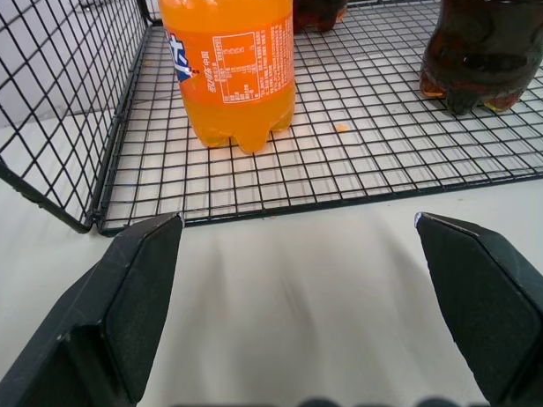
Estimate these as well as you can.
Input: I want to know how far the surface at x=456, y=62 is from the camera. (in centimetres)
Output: 19.3
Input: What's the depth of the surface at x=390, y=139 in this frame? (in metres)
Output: 0.201
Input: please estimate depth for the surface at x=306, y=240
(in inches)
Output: 6.1
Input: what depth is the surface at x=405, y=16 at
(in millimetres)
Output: 333
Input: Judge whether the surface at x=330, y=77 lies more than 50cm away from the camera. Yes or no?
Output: No
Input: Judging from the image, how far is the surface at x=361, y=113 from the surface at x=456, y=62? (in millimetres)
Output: 58
